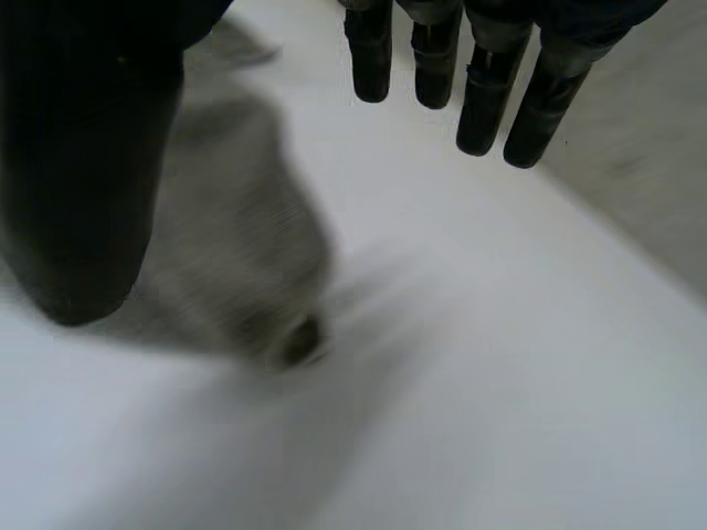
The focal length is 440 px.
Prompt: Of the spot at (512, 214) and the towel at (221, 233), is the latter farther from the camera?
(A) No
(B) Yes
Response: (A) No

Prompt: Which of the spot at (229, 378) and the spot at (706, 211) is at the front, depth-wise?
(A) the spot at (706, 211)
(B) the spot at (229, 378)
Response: (B) the spot at (229, 378)

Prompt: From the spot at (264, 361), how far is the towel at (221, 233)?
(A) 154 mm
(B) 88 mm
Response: (B) 88 mm

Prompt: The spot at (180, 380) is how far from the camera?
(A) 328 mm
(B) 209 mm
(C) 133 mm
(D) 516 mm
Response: (B) 209 mm

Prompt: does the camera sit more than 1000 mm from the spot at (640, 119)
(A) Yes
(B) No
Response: (B) No

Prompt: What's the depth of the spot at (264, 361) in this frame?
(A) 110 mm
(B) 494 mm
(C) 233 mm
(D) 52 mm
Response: (C) 233 mm

